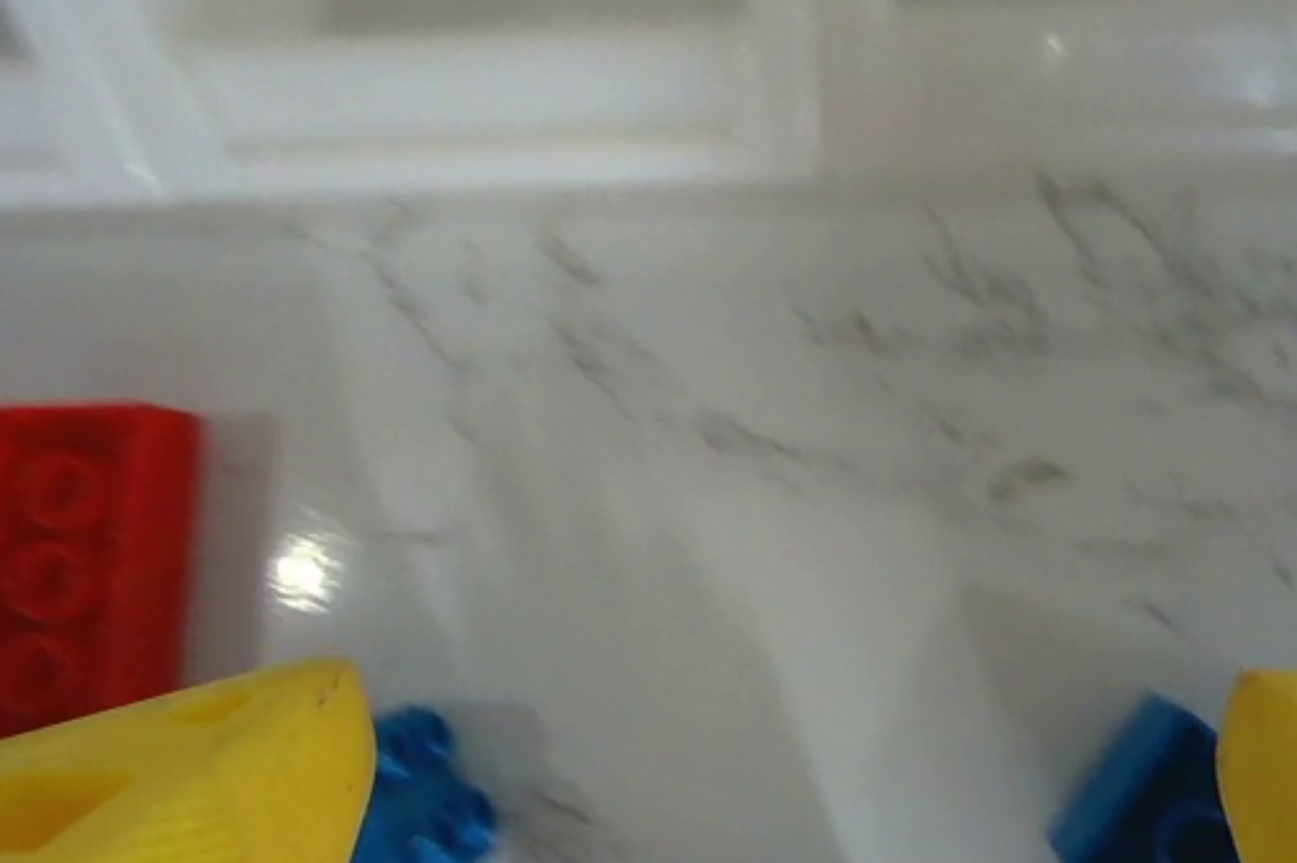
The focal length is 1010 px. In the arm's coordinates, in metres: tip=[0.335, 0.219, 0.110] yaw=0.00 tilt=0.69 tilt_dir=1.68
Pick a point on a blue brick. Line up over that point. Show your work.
Blue brick: at (1151, 836)
Where the gripper would land: (846, 657)
Error right in the image: about 0.048 m
Error up in the image: about -0.026 m
Image right, in the arm's axes = (cos(yaw), sin(yaw)) = (cos(0.00), sin(0.00)) = (1.000, 0.000)
Image up, in the arm's axes = (-sin(yaw), cos(yaw)) = (0.000, 1.000)
Move = error right * image right + error up * image up = 0.048 * (1.000, 0.000) + (-0.026) * (0.000, 1.000) = (0.048, -0.026) m
Target = tip + move = (0.335, 0.219) + (0.048, -0.026) = (0.383, 0.193) m
Distance to move = sqrt(0.048^2 + (-0.026)^2) = 0.055 m
Lined up already (within 0.02 m)? 0.055 >= 0.02, so no
